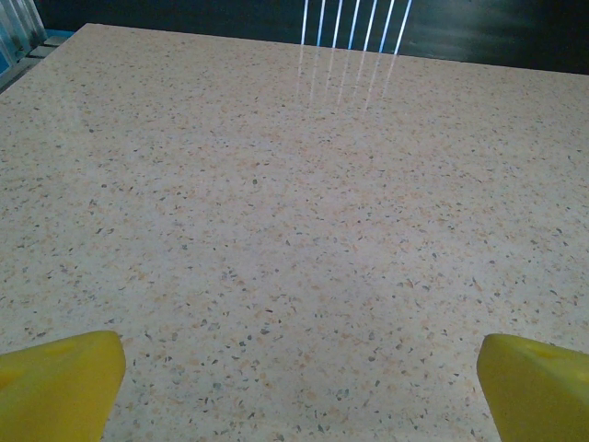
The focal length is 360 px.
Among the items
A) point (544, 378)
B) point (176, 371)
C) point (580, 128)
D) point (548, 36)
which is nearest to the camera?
point (544, 378)

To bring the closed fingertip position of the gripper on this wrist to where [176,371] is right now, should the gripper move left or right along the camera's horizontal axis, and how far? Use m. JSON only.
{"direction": "left", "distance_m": 0.054}

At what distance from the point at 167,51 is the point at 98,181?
0.678 feet

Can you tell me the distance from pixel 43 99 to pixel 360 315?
30.7 centimetres

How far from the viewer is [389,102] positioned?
34.2 cm

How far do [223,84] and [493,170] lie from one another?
249 millimetres

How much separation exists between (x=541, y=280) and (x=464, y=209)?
0.210 ft

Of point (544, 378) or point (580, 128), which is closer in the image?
point (544, 378)

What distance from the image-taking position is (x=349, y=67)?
0.39m

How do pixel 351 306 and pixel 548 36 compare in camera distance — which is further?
pixel 548 36

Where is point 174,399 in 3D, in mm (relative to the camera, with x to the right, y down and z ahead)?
(-52, 77, 153)

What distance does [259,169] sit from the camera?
0.849ft

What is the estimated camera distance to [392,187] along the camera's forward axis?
0.26 metres

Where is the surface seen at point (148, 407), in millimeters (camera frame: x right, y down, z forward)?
(-61, 79, 150)

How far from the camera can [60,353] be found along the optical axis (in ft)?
0.25

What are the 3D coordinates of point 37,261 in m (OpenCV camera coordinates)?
(-0.140, 0.022, 0.192)

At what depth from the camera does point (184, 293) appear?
0.19 meters

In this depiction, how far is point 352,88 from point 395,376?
10.87 inches

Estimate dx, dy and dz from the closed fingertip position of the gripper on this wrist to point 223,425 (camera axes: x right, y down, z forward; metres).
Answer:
(-0.031, 0.051, 0.054)

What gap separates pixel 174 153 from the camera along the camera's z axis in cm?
26.4

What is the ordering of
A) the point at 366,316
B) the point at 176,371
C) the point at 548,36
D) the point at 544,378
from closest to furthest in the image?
the point at 544,378
the point at 176,371
the point at 366,316
the point at 548,36

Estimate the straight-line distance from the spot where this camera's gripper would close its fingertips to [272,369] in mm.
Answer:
80

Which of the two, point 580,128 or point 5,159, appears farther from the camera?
point 580,128

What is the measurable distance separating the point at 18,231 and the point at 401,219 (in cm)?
23.3

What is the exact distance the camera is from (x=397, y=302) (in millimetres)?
194

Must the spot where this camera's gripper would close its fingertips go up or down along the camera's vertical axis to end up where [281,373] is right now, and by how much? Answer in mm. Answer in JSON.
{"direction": "down", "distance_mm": 36}

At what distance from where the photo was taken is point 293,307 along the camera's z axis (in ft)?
0.61
